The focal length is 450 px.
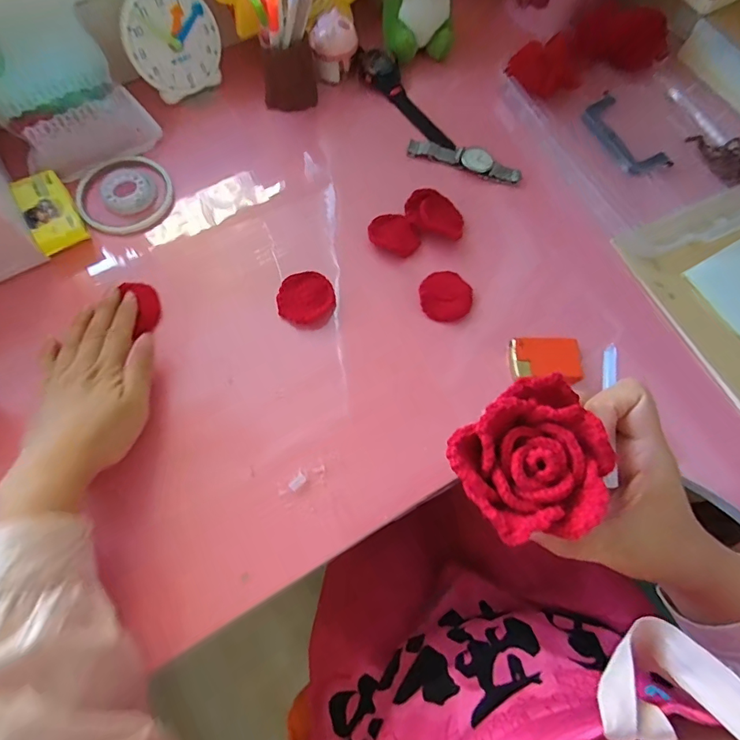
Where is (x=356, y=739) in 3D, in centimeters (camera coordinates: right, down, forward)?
(-1.3, 34.1, 41.7)

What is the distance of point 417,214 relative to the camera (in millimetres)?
418

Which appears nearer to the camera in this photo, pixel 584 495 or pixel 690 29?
pixel 584 495

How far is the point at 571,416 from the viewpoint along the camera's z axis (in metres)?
0.218

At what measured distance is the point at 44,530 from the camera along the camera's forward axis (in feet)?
0.893

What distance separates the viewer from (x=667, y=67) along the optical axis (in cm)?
52.1

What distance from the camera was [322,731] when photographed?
44.6 cm

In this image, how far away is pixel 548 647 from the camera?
1.309ft

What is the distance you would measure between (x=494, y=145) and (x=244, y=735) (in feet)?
4.032

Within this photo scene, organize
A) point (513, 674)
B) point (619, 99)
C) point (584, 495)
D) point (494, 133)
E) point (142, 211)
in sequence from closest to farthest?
1. point (584, 495)
2. point (513, 674)
3. point (142, 211)
4. point (619, 99)
5. point (494, 133)

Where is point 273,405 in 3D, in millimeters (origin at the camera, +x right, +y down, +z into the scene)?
(-194, 71, 905)

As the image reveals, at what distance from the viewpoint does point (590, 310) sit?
807 millimetres

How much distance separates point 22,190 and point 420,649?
1.868 ft

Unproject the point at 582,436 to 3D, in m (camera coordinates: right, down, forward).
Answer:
(0.103, 0.032, 0.220)

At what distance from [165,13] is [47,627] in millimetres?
506

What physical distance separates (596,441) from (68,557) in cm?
31.0

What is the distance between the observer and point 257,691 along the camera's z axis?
3.145 feet

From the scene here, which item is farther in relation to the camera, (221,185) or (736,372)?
(221,185)

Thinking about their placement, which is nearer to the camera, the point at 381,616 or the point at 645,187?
the point at 645,187

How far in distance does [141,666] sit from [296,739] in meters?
0.353

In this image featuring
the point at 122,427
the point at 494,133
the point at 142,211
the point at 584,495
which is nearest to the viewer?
the point at 584,495

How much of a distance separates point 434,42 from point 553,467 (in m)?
0.507

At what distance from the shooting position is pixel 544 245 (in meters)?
0.811
